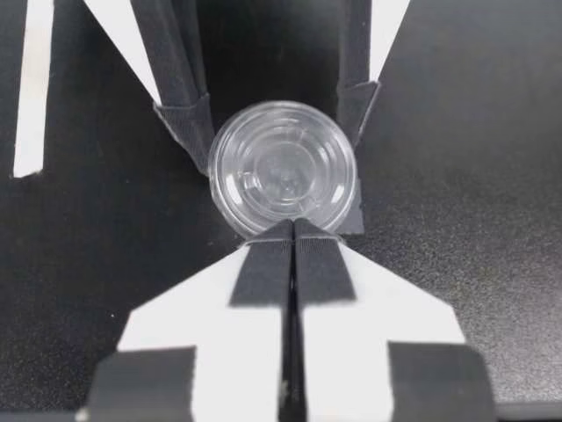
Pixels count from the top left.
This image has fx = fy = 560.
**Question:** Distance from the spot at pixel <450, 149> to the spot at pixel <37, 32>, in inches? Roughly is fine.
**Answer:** ~6 in

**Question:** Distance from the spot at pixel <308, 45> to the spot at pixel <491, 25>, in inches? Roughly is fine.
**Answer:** ~3 in

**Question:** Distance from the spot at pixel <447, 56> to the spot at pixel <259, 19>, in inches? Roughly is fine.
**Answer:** ~3 in

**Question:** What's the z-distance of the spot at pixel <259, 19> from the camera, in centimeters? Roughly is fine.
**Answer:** ~21 cm

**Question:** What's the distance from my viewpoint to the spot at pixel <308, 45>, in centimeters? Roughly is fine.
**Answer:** ~21 cm

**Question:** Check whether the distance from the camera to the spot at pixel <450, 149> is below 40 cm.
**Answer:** Yes

